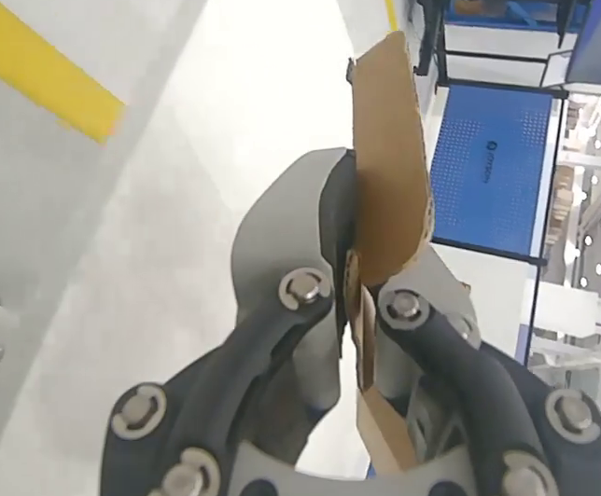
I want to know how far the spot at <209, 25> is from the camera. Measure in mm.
197 millimetres

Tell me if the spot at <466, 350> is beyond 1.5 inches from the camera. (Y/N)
Y

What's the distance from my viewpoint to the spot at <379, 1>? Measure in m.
2.091 metres

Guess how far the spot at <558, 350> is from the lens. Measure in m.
5.742 metres

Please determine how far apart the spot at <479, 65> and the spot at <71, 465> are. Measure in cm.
412.1 centimetres

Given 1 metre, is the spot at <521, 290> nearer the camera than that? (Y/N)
N

